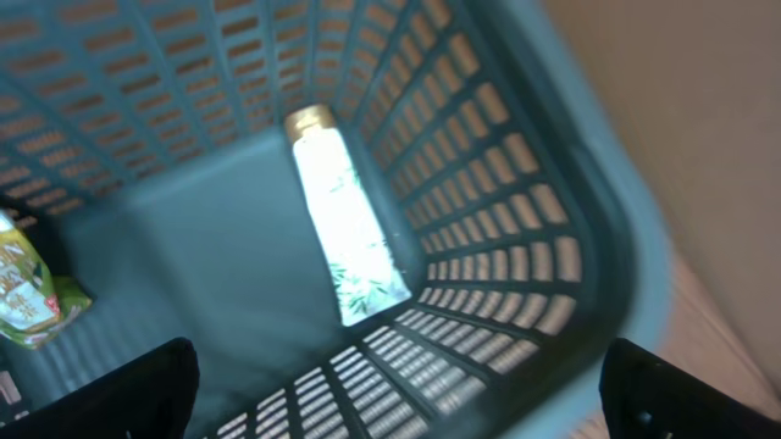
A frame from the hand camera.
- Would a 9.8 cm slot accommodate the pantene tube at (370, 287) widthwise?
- Yes.
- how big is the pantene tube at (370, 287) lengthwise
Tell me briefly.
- Probably 21 cm.
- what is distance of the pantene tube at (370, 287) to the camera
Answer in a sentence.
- I'd say 39 cm.
